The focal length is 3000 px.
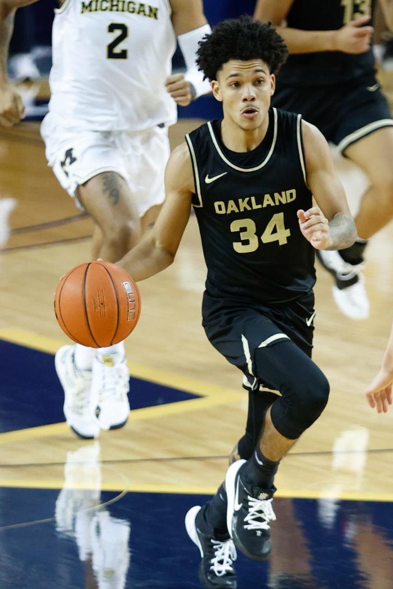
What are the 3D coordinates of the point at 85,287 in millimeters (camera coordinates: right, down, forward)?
(-326, -21, 8793)

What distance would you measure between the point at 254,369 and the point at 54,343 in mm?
5094

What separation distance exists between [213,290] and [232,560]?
0.90 meters

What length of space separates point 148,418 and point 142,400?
442 mm

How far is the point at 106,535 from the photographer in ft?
30.3

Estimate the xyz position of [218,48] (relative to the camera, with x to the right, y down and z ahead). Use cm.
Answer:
(6, -71, 864)

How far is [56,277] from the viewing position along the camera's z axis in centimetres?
1575

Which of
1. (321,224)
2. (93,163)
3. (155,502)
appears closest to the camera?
(321,224)

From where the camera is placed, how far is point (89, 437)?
11168mm

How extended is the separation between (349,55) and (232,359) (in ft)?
16.9

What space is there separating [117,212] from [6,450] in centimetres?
103

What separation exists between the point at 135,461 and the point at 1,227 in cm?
750

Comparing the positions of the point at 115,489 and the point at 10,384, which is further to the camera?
the point at 10,384

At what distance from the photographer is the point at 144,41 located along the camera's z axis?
11.9 meters

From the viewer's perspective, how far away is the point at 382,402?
7.33 metres

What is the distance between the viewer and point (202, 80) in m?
11.4

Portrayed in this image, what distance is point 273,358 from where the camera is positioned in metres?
8.30

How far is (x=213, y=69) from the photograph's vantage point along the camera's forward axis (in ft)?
28.7

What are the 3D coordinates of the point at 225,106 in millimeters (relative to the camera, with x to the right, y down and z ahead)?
(84, -546, 8704)

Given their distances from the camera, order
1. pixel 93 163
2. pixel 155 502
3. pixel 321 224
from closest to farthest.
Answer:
pixel 321 224 < pixel 155 502 < pixel 93 163

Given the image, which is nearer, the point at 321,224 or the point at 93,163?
the point at 321,224

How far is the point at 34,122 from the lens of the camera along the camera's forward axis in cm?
2517

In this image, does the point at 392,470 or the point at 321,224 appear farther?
the point at 392,470
